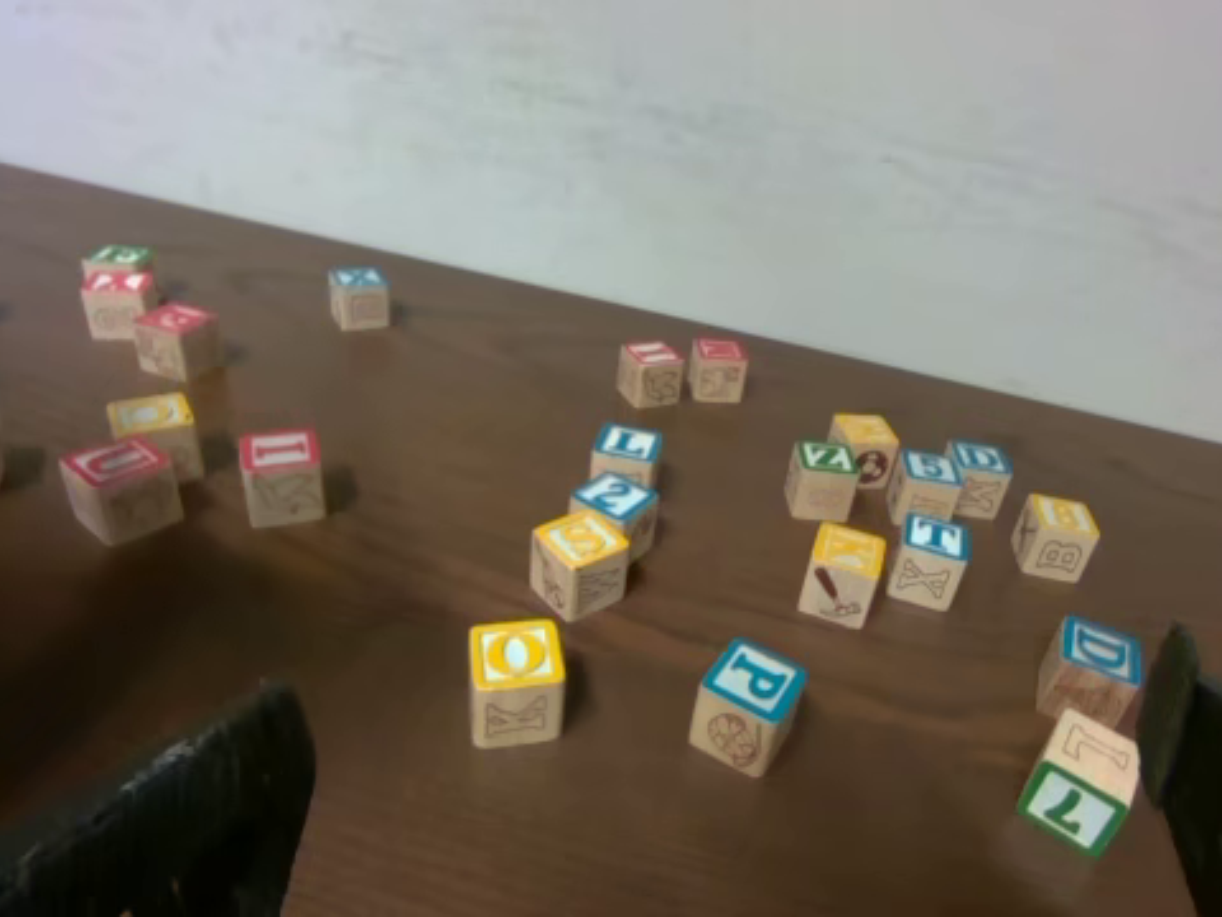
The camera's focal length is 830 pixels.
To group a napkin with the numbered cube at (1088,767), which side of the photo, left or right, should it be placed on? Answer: right
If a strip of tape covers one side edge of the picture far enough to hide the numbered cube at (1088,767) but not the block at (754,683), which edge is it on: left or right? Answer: right
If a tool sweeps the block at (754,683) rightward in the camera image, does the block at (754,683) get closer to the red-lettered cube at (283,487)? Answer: no
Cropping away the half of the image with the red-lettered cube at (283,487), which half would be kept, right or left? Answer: right
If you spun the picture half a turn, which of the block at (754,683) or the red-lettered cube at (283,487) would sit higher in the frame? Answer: the block
